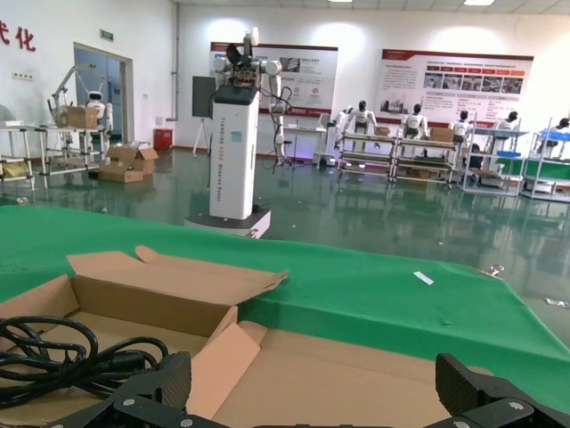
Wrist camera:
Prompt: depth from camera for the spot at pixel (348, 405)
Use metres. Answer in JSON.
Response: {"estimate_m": 0.358}

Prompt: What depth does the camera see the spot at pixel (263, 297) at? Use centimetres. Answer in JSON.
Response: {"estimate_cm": 54.4}

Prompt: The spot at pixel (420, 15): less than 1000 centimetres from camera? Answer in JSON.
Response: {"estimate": true}

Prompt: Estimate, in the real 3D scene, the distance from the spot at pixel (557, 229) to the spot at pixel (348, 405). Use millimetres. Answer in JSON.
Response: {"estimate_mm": 4677}

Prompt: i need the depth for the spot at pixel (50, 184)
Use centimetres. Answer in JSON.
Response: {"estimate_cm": 431.8}

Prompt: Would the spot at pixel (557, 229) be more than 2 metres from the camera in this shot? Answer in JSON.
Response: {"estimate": true}

